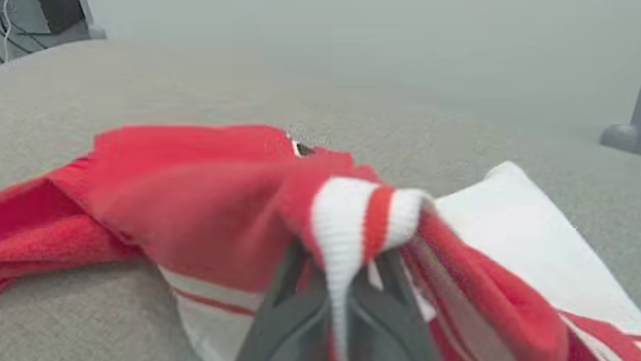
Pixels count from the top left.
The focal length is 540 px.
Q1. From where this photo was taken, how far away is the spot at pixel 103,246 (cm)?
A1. 29.4cm

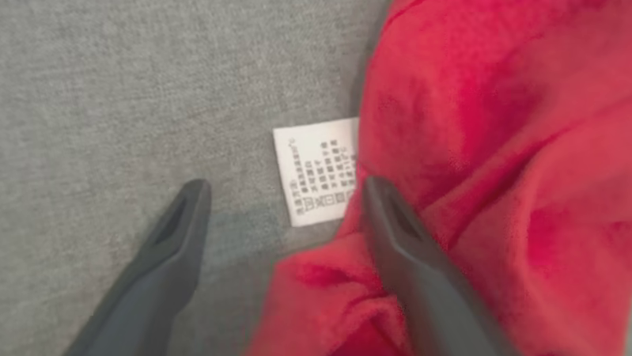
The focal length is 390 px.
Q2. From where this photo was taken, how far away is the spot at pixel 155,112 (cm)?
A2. 9.3cm

